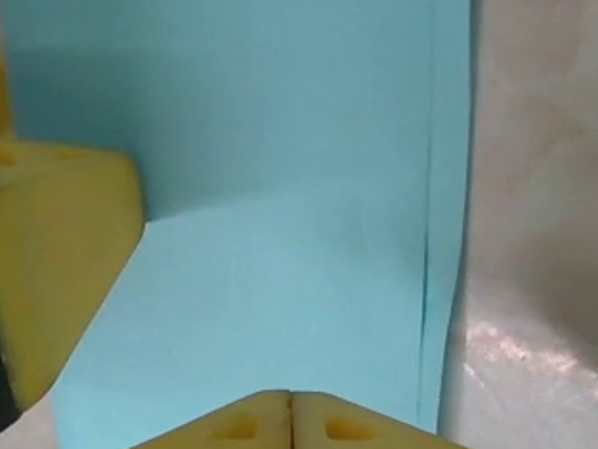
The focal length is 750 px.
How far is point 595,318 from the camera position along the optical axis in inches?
3.83

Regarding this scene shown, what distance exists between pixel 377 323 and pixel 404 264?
12 millimetres

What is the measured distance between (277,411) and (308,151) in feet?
0.15

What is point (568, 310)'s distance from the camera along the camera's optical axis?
10.0cm

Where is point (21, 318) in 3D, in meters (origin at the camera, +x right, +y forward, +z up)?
(-0.038, 0.103, -0.013)

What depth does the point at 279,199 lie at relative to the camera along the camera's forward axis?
125mm

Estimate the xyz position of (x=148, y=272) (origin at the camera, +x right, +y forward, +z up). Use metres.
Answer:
(-0.029, 0.143, -0.009)

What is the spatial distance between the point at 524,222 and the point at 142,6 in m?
0.07

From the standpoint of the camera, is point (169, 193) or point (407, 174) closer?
point (407, 174)

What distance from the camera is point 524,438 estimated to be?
4.33 inches

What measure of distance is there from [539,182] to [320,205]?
3.7 cm

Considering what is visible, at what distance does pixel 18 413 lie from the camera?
10.8 centimetres

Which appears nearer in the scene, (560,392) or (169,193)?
(560,392)

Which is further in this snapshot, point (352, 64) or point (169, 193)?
point (169, 193)

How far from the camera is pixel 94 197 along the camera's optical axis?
117mm

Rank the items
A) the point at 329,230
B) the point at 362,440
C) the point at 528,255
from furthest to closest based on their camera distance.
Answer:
the point at 329,230 → the point at 528,255 → the point at 362,440

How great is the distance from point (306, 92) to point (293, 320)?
4.0cm

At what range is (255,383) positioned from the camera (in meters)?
0.14

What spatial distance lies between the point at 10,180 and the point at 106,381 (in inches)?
2.81

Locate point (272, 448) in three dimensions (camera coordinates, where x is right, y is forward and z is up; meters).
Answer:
(-0.003, 0.078, -0.022)

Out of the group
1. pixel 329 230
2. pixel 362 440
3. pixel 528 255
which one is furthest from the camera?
pixel 329 230

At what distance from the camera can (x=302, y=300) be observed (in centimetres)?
13.0

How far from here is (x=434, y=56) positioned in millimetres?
103
